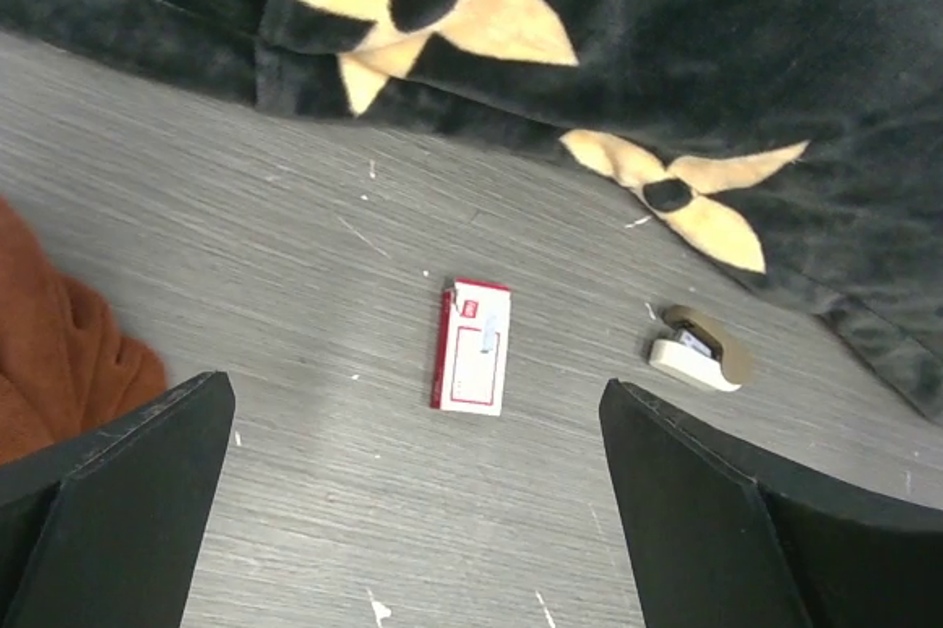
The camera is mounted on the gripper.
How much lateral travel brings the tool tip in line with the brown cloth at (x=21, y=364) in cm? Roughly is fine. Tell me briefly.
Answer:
Maybe 15 cm left.
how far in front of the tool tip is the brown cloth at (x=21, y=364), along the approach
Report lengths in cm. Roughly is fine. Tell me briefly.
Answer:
About 6 cm along the axis.
